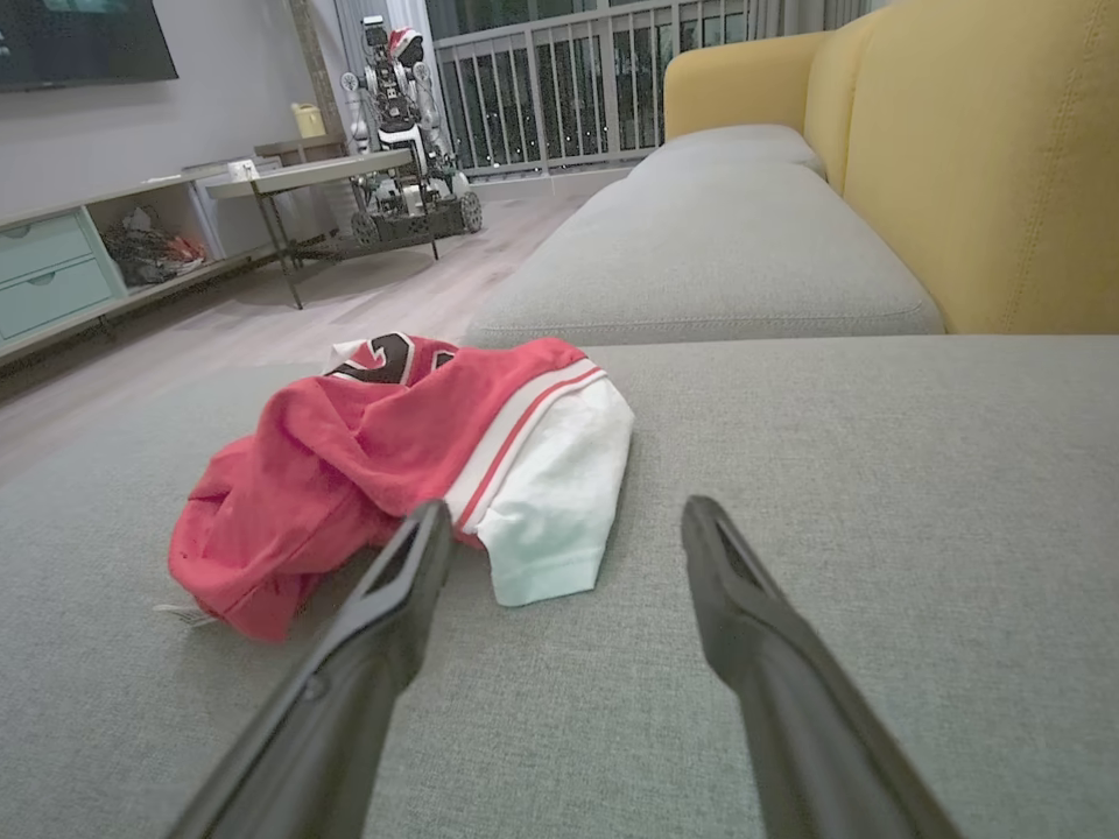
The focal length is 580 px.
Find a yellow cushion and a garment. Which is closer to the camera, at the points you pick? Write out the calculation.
Yellow cushion: at (1076, 173), depth: about 46.5 cm
Garment: at (486, 429), depth: about 27.1 cm
Comparison: 27.1 < 46.5
Closer: garment
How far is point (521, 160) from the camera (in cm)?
384.1
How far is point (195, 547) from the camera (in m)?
0.26
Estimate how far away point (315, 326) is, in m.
2.00
